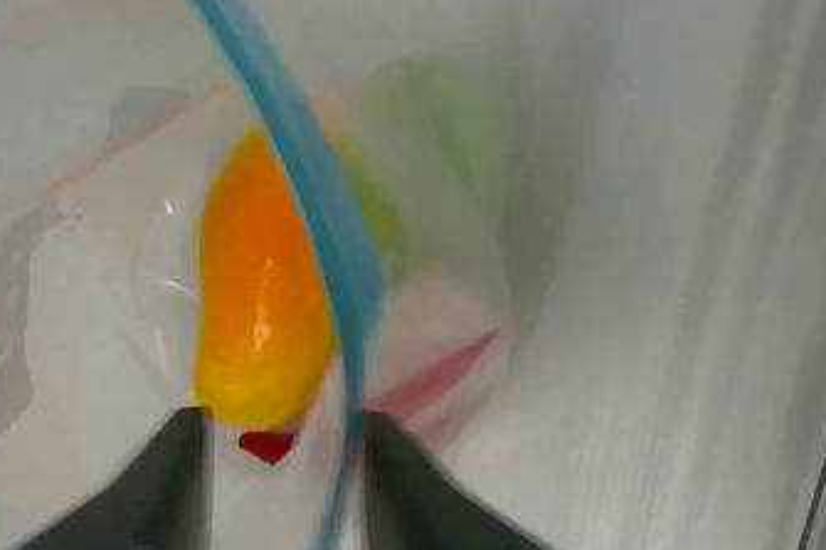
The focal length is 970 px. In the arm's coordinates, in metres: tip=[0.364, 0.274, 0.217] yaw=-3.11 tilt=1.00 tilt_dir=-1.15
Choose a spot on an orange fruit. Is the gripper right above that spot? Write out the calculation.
Orange fruit: at (265, 299)
Going straight down, the gripper lands at: (601, 375)
Error right in the picture ≈ -0.091 m
Error up in the picture ≈ 0.026 m
Picture right, in the arm's axes = (cos(yaw), sin(yaw)) = (cos(-3.11), sin(-3.11)) = (-1.000, -0.032)
Picture up, in the arm's axes = (-sin(yaw), cos(yaw)) = (0.032, -1.000)
Move = error right × picture right + error up × picture up = -0.091 × (-1.000, -0.032) + 0.026 × (0.032, -1.000) = (0.092, -0.023) m
Target = tip + move = (0.364, 0.274) + (0.092, -0.023) = (0.456, 0.251) m
Distance to move = √(0.092² + (-0.023)²) = 0.095 m
Lined up (within 0.02 m)? 0.095 ≥ 0.02, so no
